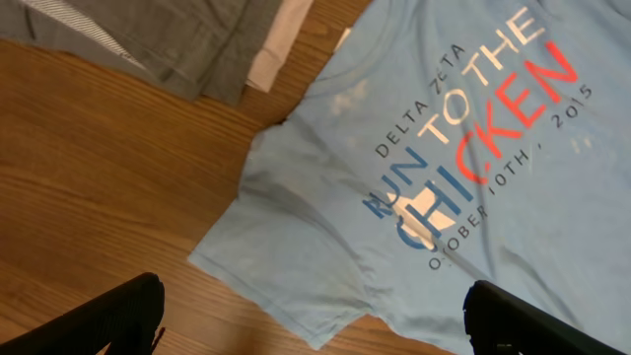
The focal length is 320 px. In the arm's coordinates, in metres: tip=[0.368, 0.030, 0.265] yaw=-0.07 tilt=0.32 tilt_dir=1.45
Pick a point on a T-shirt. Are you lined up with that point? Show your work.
T-shirt: at (437, 178)
Where the gripper would land: (312, 175)
Gap right in the picture ≈ 0.142 m
Gap up in the picture ≈ -0.003 m
Picture right, in the arm's axes = (cos(yaw), sin(yaw)) = (cos(-0.07), sin(-0.07)) = (0.998, -0.070)
Picture up, in the arm's axes = (-sin(yaw), cos(yaw)) = (0.070, 0.998)
Move = gap right × picture right + gap up × picture up = 0.142 × (0.998, -0.070) + (-0.003) × (0.070, 0.998) = (0.142, -0.013) m
New position = tip + move = (0.368, 0.030) + (0.142, -0.013) = (0.510, 0.017) m
Length of the move = √(0.142² + (-0.013)²) = 0.143 m
Lined up (within 0.02 m)? 0.143 ≥ 0.02, so no
